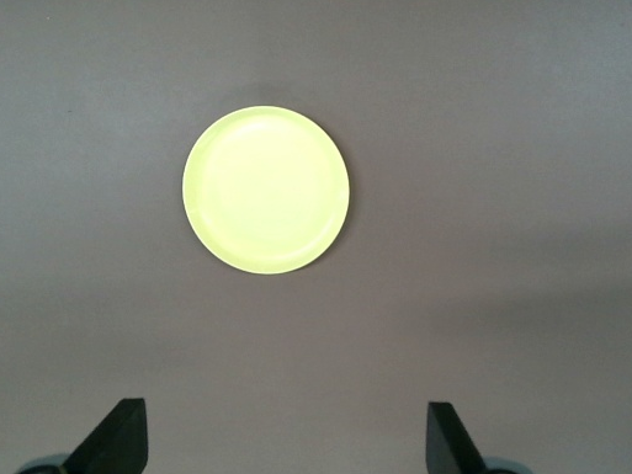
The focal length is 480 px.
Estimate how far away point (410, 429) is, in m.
0.587
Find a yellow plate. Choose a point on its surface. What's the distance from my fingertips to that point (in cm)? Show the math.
Where the fingertips would meet: pixel (292, 414), depth ≈ 16.4 cm
Yellow plate: pixel (266, 190), depth ≈ 54.1 cm
Forward = object depth - fingertip depth = 54.1 - 16.4 = 37.7 cm
Right of the fingertips ≈ -5.3 cm
Down from the fingertips ≈ -11.7 cm
Total distance = sqrt(forward^2 + right^2 + down^2) = sqrt(37.7^2 + (-5.3)^2 + (-11.7)^2) = 39.8 cm
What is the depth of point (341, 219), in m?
0.537
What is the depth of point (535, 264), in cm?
54.2
